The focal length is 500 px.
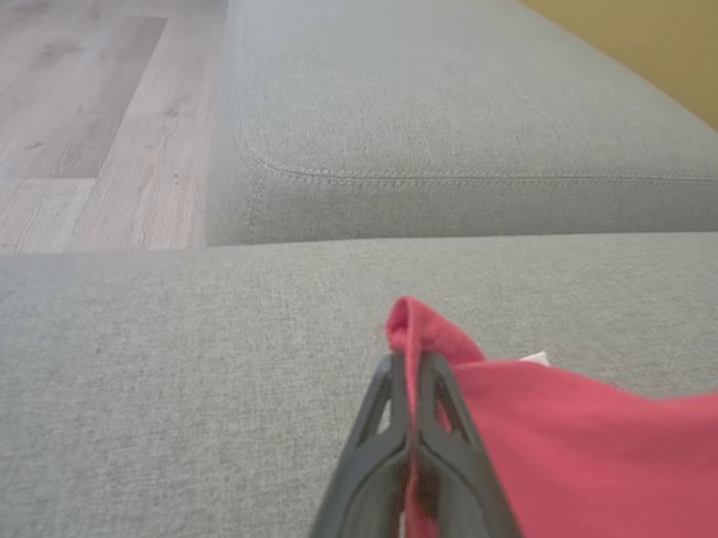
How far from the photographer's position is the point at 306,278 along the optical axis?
0.780 feet

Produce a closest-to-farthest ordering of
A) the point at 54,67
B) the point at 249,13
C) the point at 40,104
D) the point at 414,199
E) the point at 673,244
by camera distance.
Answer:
1. the point at 673,244
2. the point at 414,199
3. the point at 249,13
4. the point at 40,104
5. the point at 54,67

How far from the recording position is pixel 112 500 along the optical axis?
144mm

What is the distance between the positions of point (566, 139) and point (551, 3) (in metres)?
0.678

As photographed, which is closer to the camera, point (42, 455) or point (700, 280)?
point (42, 455)

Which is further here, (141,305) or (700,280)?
(700,280)

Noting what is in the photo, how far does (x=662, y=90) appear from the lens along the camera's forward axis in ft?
2.241

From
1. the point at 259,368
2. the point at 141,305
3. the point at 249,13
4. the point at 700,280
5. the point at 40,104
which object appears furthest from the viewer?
the point at 40,104

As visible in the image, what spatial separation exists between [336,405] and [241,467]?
37mm

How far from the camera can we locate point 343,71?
1.683 ft

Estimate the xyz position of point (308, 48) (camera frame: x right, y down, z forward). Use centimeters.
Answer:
(-5.2, -23.7, 57.2)

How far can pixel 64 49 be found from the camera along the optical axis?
1630 mm

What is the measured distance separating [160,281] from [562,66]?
1.813 feet

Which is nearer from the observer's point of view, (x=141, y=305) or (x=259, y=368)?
(x=259, y=368)

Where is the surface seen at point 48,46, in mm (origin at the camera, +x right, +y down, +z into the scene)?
(-927, -665, 1642)

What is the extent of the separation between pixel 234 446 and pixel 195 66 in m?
1.637

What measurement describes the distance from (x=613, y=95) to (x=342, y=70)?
0.297m

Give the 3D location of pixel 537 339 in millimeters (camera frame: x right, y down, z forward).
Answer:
(76, 30, 203)

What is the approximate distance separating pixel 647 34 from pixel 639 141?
14.15 inches

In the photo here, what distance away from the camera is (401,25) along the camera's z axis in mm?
653

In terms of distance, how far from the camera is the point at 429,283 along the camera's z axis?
0.779ft

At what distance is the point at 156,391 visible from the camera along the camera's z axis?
0.178m

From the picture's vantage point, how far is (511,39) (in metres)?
0.677
